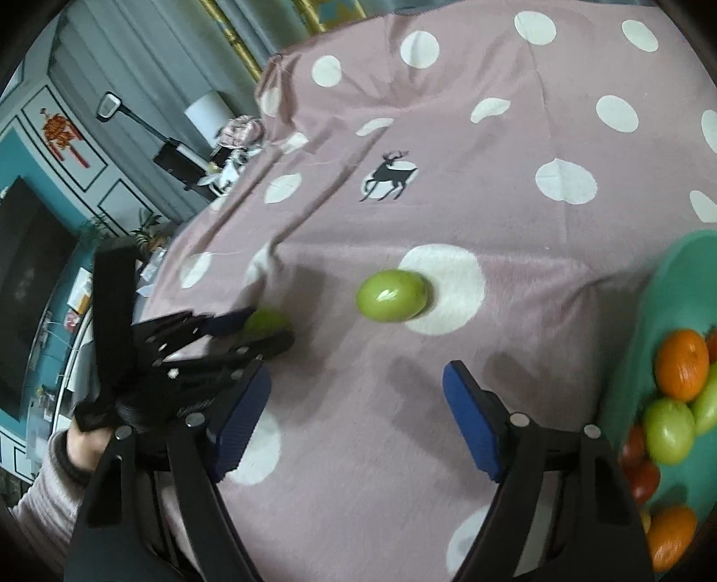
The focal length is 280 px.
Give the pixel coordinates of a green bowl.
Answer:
(672,287)

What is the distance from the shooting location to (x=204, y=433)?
0.217 ft

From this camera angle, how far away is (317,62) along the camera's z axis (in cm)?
39.7

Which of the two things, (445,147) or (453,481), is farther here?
(445,147)

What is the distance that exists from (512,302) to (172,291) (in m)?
0.467

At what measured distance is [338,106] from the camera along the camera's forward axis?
1.473 feet

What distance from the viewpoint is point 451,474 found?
0.404 feet

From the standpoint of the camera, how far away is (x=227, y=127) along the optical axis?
0.596 m

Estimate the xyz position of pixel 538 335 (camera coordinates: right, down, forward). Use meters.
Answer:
(0.107, 0.026, 0.139)

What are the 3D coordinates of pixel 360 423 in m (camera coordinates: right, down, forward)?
(0.000, 0.087, 0.168)

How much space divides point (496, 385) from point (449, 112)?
396 millimetres

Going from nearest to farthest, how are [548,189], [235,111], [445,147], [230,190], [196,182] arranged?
[548,189], [445,147], [230,190], [235,111], [196,182]

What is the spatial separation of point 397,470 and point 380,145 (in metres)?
0.391

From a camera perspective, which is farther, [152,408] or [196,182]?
[196,182]

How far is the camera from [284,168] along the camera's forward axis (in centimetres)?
42.9

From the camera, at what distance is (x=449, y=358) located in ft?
0.554

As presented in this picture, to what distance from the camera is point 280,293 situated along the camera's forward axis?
0.840 feet

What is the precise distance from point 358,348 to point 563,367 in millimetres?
141
